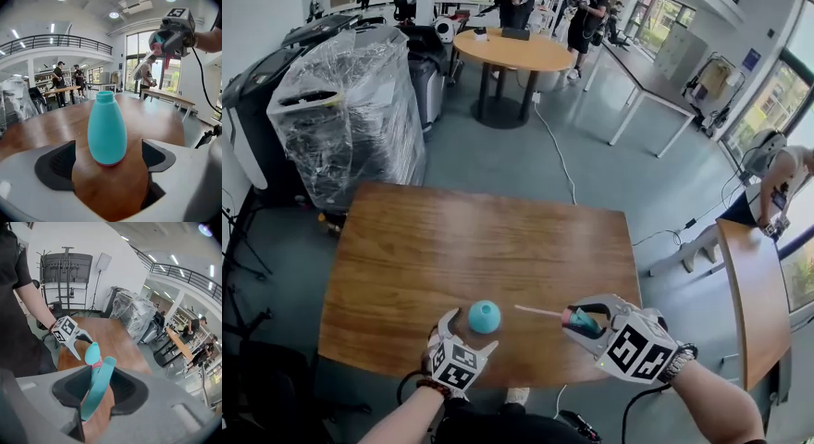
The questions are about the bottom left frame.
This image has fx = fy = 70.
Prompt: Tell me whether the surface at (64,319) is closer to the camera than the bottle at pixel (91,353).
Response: yes

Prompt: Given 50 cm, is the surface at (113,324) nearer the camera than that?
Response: no

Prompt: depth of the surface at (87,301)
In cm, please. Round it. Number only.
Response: 169

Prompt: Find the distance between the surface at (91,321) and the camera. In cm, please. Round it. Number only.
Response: 61

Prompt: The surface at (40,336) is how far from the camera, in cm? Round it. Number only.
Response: 87

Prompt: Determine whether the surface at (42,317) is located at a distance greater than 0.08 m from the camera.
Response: yes

